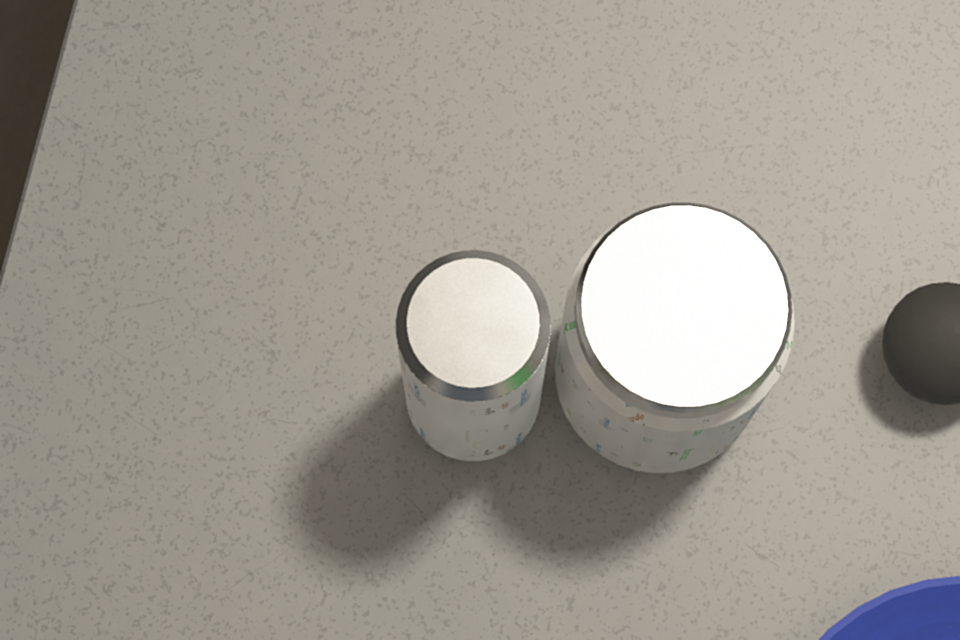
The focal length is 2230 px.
I'd like the distance from the camera to the spot at pixel 879,538.
Options: 87.7 centimeters | 143.2 centimeters

87.7 centimeters

If I'm looking through this camera, how far away is the can near 473,353?
Options: 75.6 centimeters | 137.3 centimeters

75.6 centimeters

what depth is the jar near 672,336 at
Options: 77.2 centimeters | 155.2 centimeters

77.2 centimeters

At what distance from the camera does the spot at pixel 322,390 appear?
Options: 32.6 centimeters | 88.9 centimeters | 19.7 centimeters | 53.8 centimeters

88.9 centimeters

How far away from the viewer does the spot at pixel 671,423 sit?
Options: 78.3 centimeters | 37.6 centimeters

78.3 centimeters

